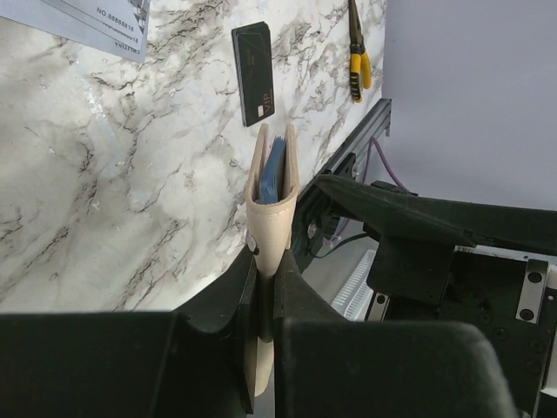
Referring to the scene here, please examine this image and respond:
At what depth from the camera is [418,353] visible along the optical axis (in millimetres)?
31

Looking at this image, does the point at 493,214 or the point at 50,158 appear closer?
the point at 493,214

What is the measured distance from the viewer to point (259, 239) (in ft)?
0.35

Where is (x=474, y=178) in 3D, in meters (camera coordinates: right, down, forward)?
(0.433, -0.078, 0.756)

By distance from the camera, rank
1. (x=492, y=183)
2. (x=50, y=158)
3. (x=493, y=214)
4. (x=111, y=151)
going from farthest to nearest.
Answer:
(x=492, y=183)
(x=111, y=151)
(x=50, y=158)
(x=493, y=214)

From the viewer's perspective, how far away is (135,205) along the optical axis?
25.7cm

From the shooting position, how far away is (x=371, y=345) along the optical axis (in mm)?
32

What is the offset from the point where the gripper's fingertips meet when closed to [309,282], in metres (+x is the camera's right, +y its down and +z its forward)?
(0.059, 0.109, 0.478)

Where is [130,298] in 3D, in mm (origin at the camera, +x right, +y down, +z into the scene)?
(-122, 69, 277)

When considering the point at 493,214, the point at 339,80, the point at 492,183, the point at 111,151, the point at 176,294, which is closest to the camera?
the point at 493,214

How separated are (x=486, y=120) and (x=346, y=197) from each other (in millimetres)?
635

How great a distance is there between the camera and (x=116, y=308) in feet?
0.87

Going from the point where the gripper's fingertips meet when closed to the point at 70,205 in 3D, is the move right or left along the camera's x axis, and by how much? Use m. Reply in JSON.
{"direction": "left", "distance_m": 0.127}

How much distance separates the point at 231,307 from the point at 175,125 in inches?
8.80

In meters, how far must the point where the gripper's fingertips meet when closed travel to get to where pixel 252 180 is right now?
0.05

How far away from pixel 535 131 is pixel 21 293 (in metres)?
0.80

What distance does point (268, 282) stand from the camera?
10.0 centimetres

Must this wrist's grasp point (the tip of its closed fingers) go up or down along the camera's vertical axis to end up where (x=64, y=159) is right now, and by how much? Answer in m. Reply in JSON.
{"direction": "up", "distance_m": 0.051}

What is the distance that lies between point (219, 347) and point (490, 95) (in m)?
0.76

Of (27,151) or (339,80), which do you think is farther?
(339,80)

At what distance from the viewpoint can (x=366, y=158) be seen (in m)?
0.72

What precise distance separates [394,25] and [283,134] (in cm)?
40.6

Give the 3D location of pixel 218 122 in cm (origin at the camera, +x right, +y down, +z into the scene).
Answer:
(-5.7, -8.4, 31.3)

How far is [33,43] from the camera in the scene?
0.18 meters

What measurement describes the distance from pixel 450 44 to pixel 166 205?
61.1 centimetres

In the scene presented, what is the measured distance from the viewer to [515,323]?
16.6cm

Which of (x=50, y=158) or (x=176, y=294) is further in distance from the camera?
(x=176, y=294)
